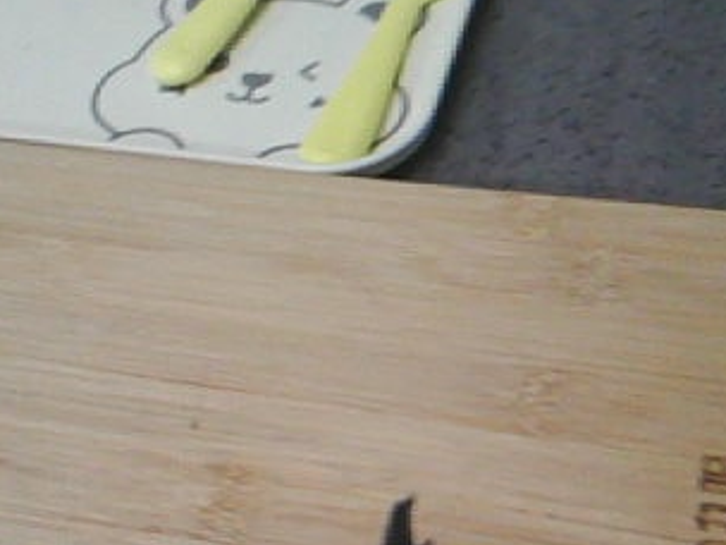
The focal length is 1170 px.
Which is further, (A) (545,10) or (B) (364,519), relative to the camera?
(A) (545,10)

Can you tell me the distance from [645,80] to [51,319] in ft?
0.696

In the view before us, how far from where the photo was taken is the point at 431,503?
285 mm

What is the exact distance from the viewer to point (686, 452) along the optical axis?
0.286 metres

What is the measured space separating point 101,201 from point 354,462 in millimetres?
130

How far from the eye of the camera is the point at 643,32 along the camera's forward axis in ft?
1.384

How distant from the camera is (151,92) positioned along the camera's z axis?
0.425m

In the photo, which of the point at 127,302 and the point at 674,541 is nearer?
the point at 674,541

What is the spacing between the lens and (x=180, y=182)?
37.1cm

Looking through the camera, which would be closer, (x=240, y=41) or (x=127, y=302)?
(x=127, y=302)

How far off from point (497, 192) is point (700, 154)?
0.073m

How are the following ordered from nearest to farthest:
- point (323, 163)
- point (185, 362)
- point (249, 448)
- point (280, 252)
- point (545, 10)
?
point (249, 448), point (185, 362), point (280, 252), point (323, 163), point (545, 10)

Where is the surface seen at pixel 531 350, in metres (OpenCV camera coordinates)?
(0.045, 0.021, 0.312)

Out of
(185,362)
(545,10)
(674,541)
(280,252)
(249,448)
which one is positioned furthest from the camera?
(545,10)

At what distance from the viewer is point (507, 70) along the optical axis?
1.365ft

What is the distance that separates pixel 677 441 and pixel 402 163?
143 mm

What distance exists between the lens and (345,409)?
12.05 inches

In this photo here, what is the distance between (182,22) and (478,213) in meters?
0.154

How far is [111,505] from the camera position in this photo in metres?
0.295

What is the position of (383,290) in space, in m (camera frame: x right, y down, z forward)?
(0.006, 0.005, 0.332)

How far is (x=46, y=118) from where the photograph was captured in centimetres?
42.1

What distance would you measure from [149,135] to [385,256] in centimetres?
11.4

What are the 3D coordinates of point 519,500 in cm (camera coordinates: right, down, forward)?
(3.8, 5.5, 28.2)
